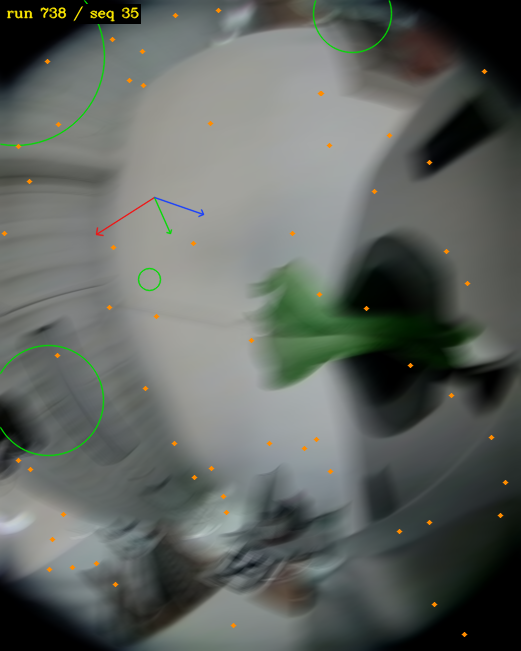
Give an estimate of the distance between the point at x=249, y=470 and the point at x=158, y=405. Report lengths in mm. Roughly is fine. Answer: 1088
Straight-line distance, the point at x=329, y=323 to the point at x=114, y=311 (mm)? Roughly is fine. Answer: 1528
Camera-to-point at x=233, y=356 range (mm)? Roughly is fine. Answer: 693
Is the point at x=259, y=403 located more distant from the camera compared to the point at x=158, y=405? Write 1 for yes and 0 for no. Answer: 0
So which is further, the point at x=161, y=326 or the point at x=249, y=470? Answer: point at x=249, y=470
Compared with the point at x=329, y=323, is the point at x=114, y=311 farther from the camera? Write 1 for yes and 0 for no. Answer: 1
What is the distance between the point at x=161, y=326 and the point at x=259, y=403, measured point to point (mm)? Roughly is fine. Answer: 696
